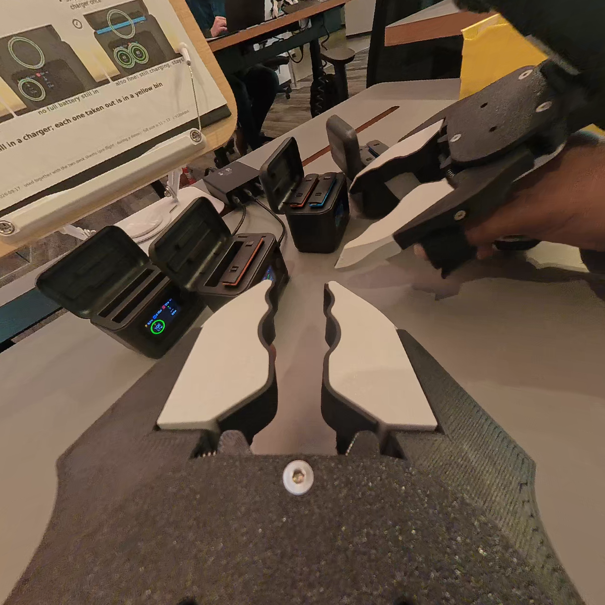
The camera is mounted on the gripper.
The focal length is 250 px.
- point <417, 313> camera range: 197 mm
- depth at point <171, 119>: 273 mm
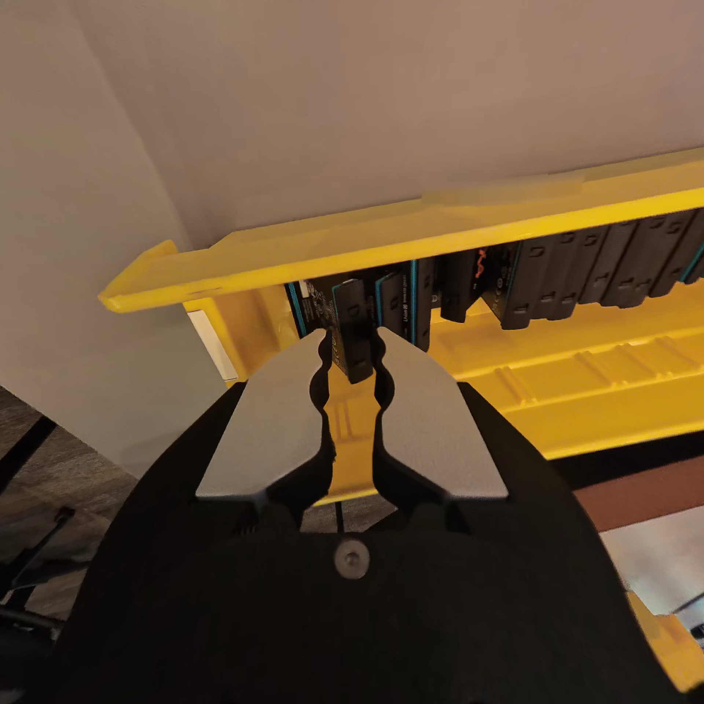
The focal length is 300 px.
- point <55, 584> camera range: 1729 mm
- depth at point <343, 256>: 69 mm
